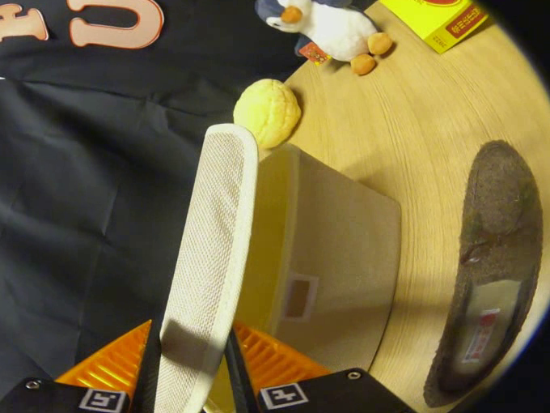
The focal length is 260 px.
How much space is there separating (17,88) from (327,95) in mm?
1355

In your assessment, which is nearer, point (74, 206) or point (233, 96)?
point (74, 206)

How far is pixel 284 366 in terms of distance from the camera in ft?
0.30

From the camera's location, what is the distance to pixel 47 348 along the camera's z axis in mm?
488

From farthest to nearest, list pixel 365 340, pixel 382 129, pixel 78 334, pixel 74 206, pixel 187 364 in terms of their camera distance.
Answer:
pixel 74 206
pixel 78 334
pixel 382 129
pixel 365 340
pixel 187 364

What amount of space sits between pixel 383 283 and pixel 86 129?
3.715ft

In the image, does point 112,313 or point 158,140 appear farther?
point 158,140

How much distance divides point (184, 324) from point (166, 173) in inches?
36.02

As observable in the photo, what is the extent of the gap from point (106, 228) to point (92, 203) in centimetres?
12.1

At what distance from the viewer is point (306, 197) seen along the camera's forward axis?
20.1 cm

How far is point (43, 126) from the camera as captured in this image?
0.75 metres

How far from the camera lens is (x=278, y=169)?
21.9 cm

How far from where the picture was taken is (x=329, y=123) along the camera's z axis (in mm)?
466

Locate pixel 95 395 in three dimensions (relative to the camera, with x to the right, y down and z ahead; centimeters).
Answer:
(-4.9, 7.1, 4.8)

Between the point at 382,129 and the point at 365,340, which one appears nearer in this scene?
the point at 365,340

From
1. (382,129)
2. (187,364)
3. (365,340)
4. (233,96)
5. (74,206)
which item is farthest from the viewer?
(233,96)

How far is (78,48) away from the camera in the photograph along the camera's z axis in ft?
1.99

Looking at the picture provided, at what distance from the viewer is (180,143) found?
964mm

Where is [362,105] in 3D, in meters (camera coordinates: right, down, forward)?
(0.157, -0.183, 0.395)

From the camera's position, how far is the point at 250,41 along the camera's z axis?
0.64 m

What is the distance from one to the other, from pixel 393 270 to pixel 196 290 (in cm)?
21.5

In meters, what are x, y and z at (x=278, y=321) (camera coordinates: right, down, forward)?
(0.007, 0.086, 0.163)

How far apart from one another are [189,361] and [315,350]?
10.8 centimetres
